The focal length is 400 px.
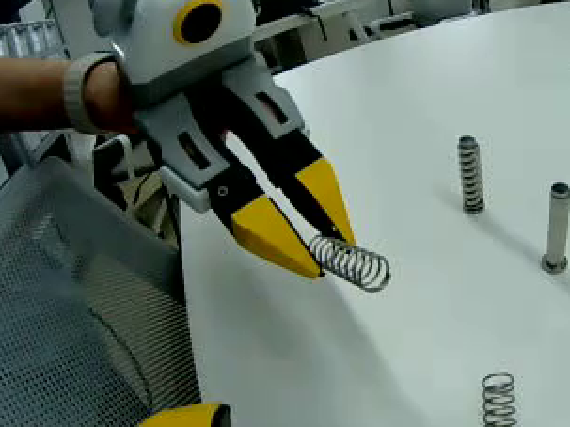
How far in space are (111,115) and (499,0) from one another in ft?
13.259

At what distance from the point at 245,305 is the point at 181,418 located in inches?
7.72

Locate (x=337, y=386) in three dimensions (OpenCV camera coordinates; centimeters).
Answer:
(2.4, 9.4, 20.2)

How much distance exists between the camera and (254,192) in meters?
0.195

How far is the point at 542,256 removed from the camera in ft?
0.685

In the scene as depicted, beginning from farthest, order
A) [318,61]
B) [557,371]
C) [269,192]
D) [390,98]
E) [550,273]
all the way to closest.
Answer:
1. [318,61]
2. [390,98]
3. [269,192]
4. [550,273]
5. [557,371]

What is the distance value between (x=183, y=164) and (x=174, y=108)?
37 mm

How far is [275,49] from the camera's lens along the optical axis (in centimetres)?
348.2

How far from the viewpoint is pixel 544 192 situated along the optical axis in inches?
10.08

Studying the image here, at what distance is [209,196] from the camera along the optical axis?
0.197 meters

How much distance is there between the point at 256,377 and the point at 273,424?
0.036 metres

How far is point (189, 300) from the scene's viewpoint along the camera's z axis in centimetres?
31.2

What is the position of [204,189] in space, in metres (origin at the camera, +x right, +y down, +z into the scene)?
(-0.041, -0.012, 0.196)

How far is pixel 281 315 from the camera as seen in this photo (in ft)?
0.858

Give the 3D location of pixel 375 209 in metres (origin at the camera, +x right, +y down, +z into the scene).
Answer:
(0.073, -0.003, 0.318)

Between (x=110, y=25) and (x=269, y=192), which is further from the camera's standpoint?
(x=269, y=192)

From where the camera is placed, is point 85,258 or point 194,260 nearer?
point 85,258

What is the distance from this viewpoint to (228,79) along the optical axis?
223 mm

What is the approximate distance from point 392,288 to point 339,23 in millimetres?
2581

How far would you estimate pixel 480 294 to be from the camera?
0.690ft

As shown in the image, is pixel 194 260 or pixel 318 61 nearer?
pixel 194 260

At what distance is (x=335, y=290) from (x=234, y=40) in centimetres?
16.9

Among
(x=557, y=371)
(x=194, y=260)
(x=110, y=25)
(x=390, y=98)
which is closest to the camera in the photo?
(x=557, y=371)
